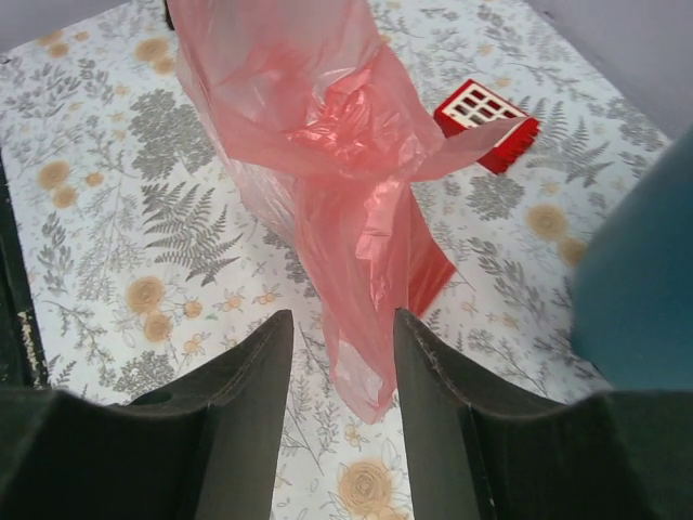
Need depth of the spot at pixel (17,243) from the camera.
0.486 m.
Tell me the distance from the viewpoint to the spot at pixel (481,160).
0.469 m.
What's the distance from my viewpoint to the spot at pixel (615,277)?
0.299 m.
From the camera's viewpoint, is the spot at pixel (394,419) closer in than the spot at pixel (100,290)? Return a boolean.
True
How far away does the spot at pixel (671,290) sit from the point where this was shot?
0.239 m.
